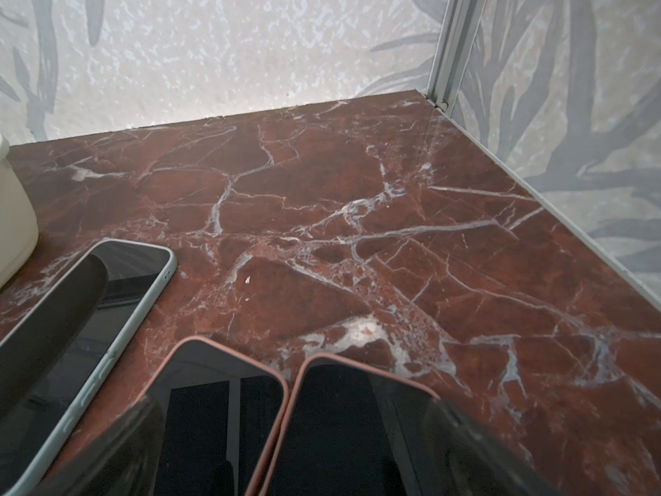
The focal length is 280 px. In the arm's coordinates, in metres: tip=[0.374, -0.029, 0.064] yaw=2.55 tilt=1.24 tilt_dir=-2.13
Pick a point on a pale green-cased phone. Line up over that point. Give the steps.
Pale green-cased phone: pixel (36, 366)
Going straight down, the gripper lands at: (305, 448)
Error right in the picture: about -0.161 m
Error up in the picture: about 0.039 m
Picture right, in the arm's axes = (cos(yaw), sin(yaw)) = (cos(2.55), sin(2.55)) = (-0.830, 0.558)
Picture up, in the arm's axes = (-sin(yaw), cos(yaw)) = (-0.558, -0.830)
Move = error right * picture right + error up * picture up = -0.161 * (-0.830, 0.558) + 0.039 * (-0.558, -0.830) = (0.112, -0.122) m
Target = tip + move = (0.374, -0.029) + (0.112, -0.122) = (0.486, -0.151) m
Distance to move = sqrt(0.112^2 + (-0.122)^2) = 0.166 m
Lined up before moving (within 0.02 m)? 0.166 >= 0.02, so no
